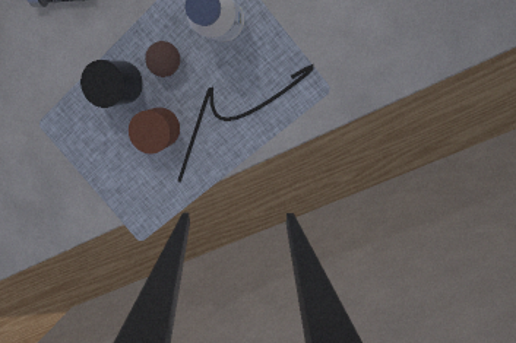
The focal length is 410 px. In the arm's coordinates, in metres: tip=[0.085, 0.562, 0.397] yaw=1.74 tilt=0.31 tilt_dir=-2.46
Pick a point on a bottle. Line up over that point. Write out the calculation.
Bottle: pixel (214, 13)
Spot straight below the gripper: (279, 125)
Error right in the image ≈ -0.053 m
Error up in the image ≈ 0.112 m
Image right, in the arm's axes = (cos(yaw), sin(yaw)) = (cos(1.74), sin(1.74)) = (-0.168, 0.986)
Image up, in the arm's axes = (-sin(yaw), cos(yaw)) = (-0.986, -0.168)
Move = error right * image right + error up * image up = -0.053 * (-0.168, 0.986) + 0.112 * (-0.986, -0.168) = (-0.102, -0.071) m
Goal = tip + move = (0.085, 0.562) + (-0.102, -0.071) = (-0.017, 0.491) m
Distance to move = sqrt((-0.102)^2 + (-0.071)^2) = 0.124 m
Lined up before moving (within 0.02 m)? 0.124 >= 0.02, so no
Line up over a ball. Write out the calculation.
Ball: pixel (162, 59)
Spot straight below the gripper: (279, 125)
Error right in the image ≈ -0.125 m
Error up in the image ≈ 0.075 m
Image right, in the arm's axes = (cos(yaw), sin(yaw)) = (cos(1.74), sin(1.74)) = (-0.168, 0.986)
Image up, in the arm's axes = (-sin(yaw), cos(yaw)) = (-0.986, -0.168)
Move = error right * image right + error up * image up = -0.125 * (-0.168, 0.986) + 0.075 * (-0.986, -0.168) = (-0.053, -0.136) m
Goal = tip + move = (0.085, 0.562) + (-0.053, -0.136) = (0.032, 0.426) m
Distance to move = sqrt((-0.053)^2 + (-0.136)^2) = 0.146 m
Lined up before moving (within 0.02 m)? 0.146 >= 0.02, so no
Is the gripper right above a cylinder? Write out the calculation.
Cylinder: pixel (154, 130)
Spot straight below the gripper: (279, 125)
Error right in the image ≈ -0.140 m
Error up in the image ≈ -0.004 m
Image right, in the arm's axes = (cos(yaw), sin(yaw)) = (cos(1.74), sin(1.74)) = (-0.168, 0.986)
Image up, in the arm's axes = (-sin(yaw), cos(yaw)) = (-0.986, -0.168)
Move = error right * image right + error up * image up = -0.140 * (-0.168, 0.986) + (-0.004) * (-0.986, -0.168) = (0.027, -0.137) m
Goal = tip + move = (0.085, 0.562) + (0.027, -0.137) = (0.112, 0.425) m
Distance to move = sqrt(0.027^2 + (-0.137)^2) = 0.140 m
Lined up (within 0.02 m)? 0.140 >= 0.02, so no
